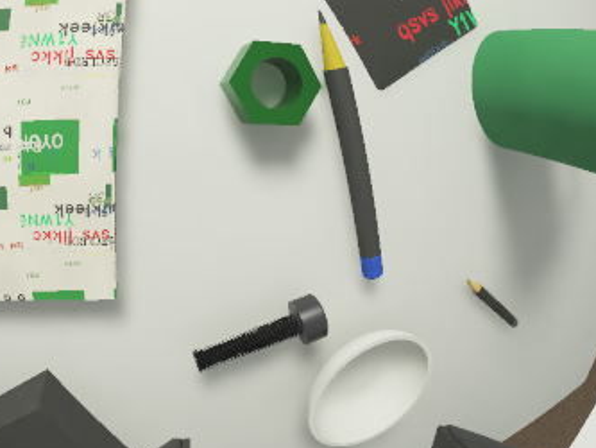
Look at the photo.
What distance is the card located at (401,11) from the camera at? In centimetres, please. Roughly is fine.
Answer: 17
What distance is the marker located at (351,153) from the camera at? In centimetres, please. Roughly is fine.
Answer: 17
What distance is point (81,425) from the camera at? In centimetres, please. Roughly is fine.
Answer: 15
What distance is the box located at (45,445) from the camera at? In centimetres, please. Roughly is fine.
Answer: 13
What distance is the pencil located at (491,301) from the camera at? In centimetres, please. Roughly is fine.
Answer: 25
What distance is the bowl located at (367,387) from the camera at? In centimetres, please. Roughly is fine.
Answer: 23
